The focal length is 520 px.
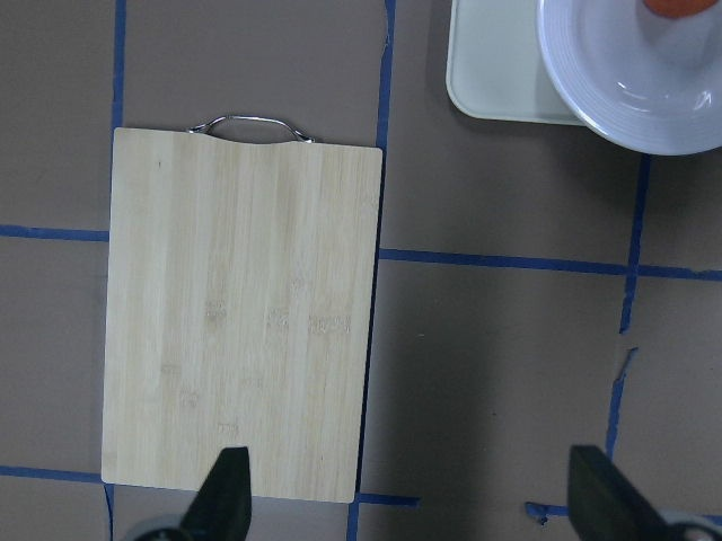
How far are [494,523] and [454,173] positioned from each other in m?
0.340

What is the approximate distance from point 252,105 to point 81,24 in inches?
6.70

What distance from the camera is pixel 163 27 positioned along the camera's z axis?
18.49 inches

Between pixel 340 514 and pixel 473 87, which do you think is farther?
pixel 340 514

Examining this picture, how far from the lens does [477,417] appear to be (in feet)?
1.631

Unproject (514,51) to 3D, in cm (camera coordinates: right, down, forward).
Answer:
(13.3, -19.5, 46.4)

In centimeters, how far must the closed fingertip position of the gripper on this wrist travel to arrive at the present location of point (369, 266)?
32.3

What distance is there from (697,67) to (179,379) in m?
0.551

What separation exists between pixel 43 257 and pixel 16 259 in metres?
0.026

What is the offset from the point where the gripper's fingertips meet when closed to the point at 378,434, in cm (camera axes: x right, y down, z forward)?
(0.0, 10.0, 34.1)

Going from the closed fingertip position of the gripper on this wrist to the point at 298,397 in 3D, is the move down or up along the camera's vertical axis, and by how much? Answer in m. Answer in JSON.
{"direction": "down", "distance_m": 0.061}

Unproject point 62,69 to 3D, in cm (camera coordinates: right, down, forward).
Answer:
(-27.7, -18.3, 47.4)

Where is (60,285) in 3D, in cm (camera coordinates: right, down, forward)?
(-28.9, 1.5, 49.2)

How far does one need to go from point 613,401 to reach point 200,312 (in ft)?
1.295

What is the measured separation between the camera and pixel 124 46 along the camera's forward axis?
47.2cm

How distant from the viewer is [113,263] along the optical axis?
0.480 m

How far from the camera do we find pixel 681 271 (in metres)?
0.482

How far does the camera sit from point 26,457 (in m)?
0.508

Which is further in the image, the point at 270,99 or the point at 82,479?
the point at 82,479

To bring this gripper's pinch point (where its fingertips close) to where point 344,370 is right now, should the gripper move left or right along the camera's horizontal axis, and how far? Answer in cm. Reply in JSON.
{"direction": "left", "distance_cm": 3.2}

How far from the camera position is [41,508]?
0.513 metres

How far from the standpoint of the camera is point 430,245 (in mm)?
485

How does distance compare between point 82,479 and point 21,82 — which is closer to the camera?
point 21,82

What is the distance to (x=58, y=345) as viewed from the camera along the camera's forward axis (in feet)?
1.631

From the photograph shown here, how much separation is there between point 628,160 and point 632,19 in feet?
0.405
